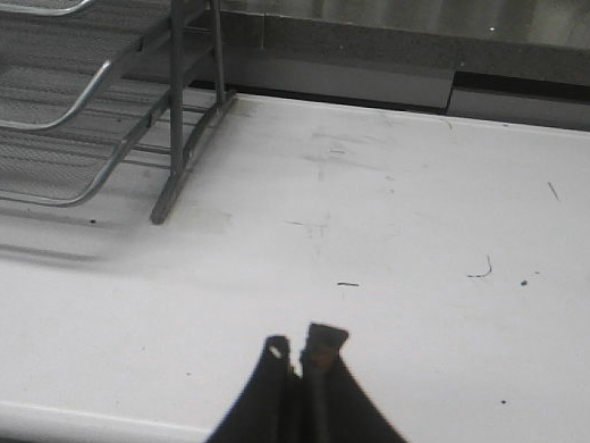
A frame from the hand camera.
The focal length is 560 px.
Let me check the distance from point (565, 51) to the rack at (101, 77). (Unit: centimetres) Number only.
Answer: 49.5
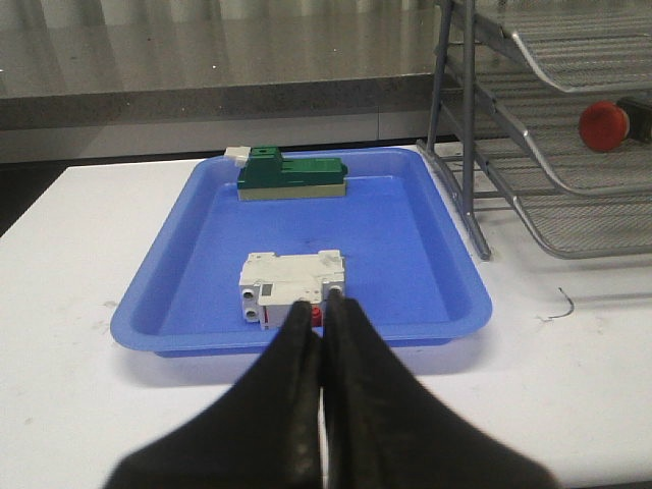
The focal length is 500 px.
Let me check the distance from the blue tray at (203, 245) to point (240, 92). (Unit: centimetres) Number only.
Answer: 25.0
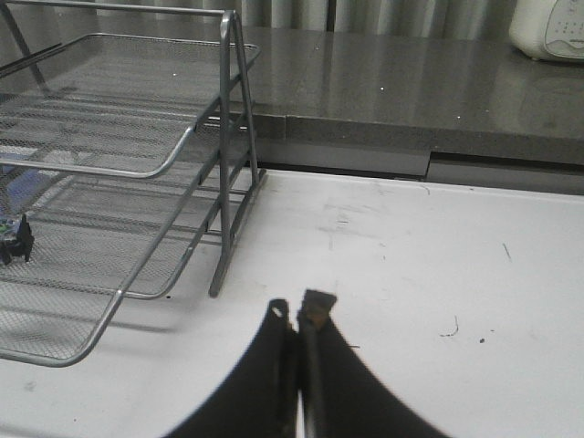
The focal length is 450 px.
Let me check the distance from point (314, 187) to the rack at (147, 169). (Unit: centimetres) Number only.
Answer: 33.6
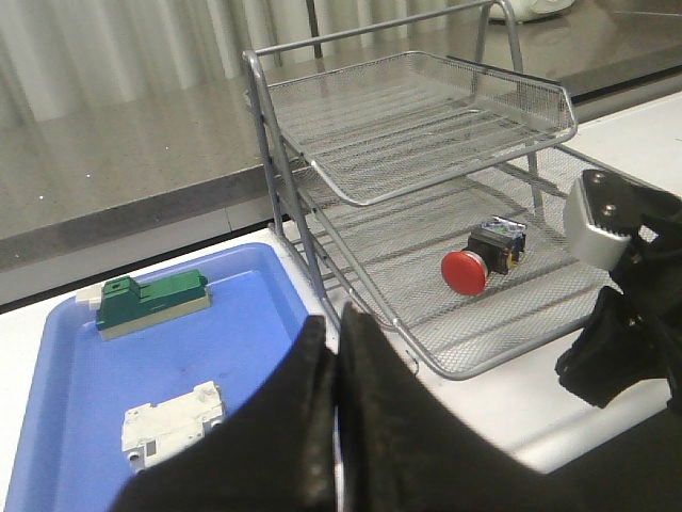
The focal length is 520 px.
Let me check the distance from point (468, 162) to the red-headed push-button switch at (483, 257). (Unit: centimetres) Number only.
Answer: 10.2
